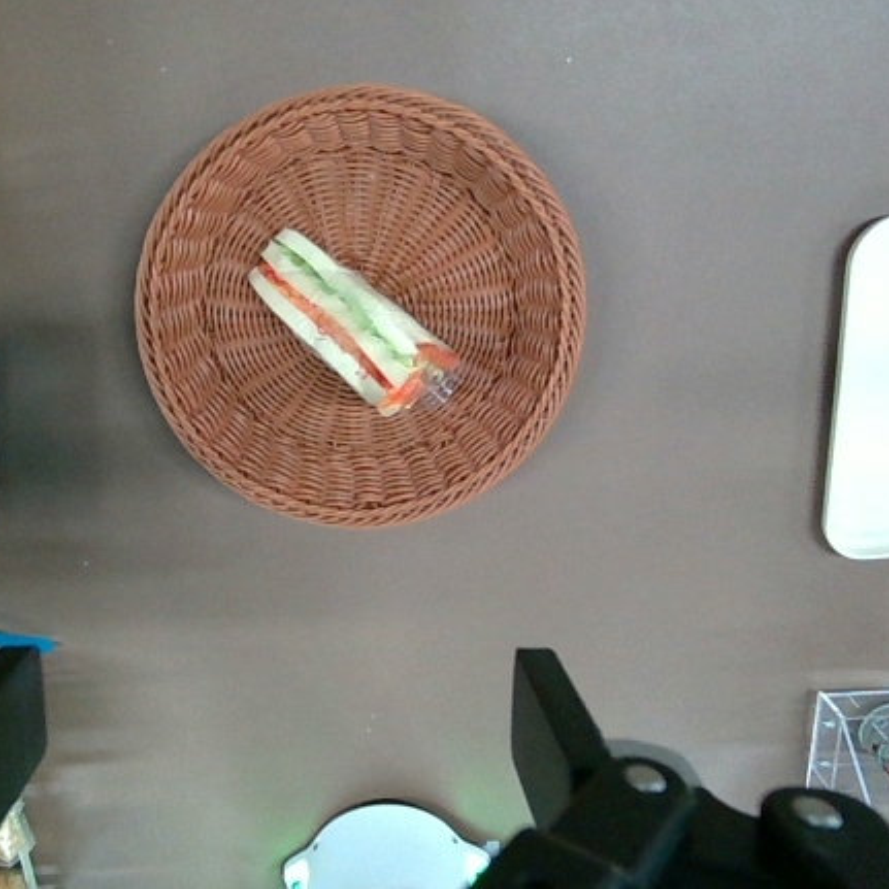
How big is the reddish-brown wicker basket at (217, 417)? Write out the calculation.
True span ≈ 29.3 cm
Opposite edges: (135, 306), (584, 306)
Apparent span = 584 − 135 = 449 px
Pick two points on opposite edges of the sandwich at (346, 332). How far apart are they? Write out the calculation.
True span ≈ 5.1 cm
Opposite edges: (325, 360), (378, 294)
Apparent span = √((378 − 325)² + (360 − 294)²) = 85 px
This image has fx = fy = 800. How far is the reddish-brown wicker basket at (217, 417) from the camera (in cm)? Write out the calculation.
Distance = focal length × true span ÷ apparent span = 800 × 29.3 ÷ 449 = 52.2 cm
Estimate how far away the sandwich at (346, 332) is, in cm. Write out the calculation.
Distance = focal length × true span ÷ apparent span = 800 × 5.1 ÷ 85 = 48.0 cm
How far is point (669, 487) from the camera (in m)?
0.618
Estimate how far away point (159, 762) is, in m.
0.709
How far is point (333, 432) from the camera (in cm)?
59.3
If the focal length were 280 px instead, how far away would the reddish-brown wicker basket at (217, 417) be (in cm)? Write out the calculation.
Distance = focal length × true span ÷ apparent span = 280 × 29.3 ÷ 449 = 18.3 cm
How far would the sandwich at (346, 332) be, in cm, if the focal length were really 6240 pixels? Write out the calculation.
Distance = focal length × true span ÷ apparent span = 6240 × 5.1 ÷ 85 = 374.4 cm
